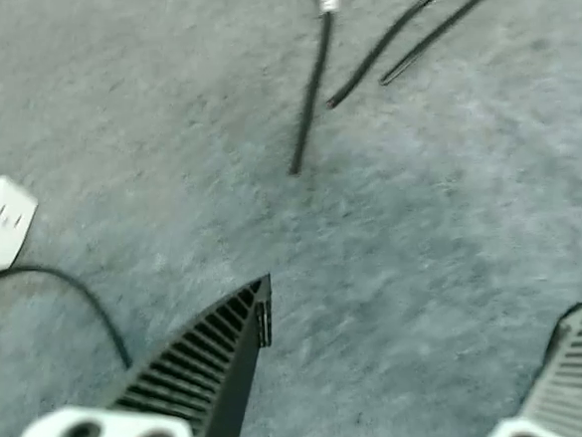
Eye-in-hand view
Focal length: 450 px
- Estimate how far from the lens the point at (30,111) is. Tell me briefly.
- I'd estimate 31.5 centimetres.
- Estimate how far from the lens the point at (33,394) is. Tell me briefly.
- I'd estimate 22.0 centimetres.
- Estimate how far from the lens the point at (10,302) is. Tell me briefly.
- I'd estimate 24.8 centimetres.
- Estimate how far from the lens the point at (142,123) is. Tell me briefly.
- I'd estimate 28.2 centimetres.
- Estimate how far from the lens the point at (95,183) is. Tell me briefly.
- I'd estimate 27.1 centimetres.
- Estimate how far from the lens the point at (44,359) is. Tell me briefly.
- I'd estimate 22.7 centimetres.
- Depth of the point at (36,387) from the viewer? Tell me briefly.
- Roughly 22.1 centimetres.
